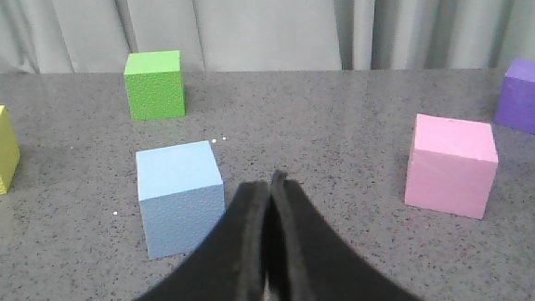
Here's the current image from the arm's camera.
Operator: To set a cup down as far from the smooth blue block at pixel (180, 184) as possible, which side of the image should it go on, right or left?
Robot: right
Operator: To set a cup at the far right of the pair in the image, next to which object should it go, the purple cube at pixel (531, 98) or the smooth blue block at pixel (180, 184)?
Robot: the purple cube
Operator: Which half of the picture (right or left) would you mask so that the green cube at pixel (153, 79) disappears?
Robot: left
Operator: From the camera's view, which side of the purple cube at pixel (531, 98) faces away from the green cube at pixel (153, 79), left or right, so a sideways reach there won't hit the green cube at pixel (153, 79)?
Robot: right
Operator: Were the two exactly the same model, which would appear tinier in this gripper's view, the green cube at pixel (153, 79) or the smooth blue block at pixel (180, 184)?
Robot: the green cube
